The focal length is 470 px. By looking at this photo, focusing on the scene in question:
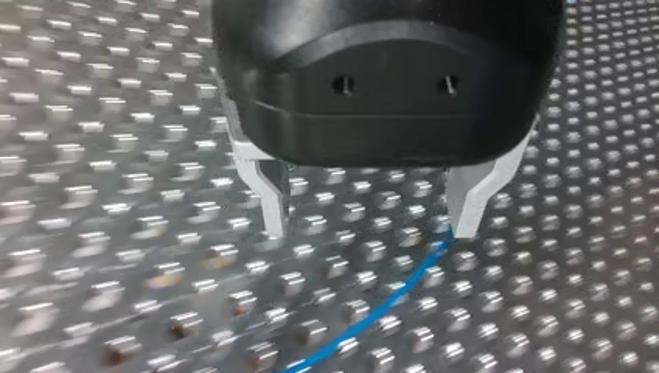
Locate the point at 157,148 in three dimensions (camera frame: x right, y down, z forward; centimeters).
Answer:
(-7.3, -2.2, 19.4)

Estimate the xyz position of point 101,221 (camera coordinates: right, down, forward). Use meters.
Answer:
(-0.084, 0.007, 0.172)

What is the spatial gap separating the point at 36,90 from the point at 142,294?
0.322 feet

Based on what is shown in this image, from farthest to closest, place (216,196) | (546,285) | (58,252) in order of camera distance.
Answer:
(546,285) > (216,196) > (58,252)

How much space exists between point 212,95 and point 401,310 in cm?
12.7

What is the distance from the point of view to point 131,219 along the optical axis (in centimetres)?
17.5

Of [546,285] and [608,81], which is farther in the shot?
[608,81]

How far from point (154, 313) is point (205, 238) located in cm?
3.3

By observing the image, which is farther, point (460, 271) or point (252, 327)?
point (460, 271)

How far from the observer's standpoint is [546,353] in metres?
0.200

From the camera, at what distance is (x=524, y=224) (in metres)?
0.235

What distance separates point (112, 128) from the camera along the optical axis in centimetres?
19.3

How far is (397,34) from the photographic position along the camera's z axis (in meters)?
0.069

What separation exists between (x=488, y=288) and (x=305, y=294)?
8.4 cm

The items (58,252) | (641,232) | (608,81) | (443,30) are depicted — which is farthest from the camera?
(608,81)

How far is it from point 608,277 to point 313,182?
154 millimetres

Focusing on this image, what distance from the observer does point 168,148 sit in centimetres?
19.6

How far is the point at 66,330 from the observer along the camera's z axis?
0.150m

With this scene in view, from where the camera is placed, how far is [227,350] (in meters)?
0.162

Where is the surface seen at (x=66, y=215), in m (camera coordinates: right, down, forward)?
(-0.096, 0.005, 0.169)

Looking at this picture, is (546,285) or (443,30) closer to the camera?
(443,30)

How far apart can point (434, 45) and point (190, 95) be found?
166mm

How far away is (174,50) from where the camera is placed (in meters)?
0.225
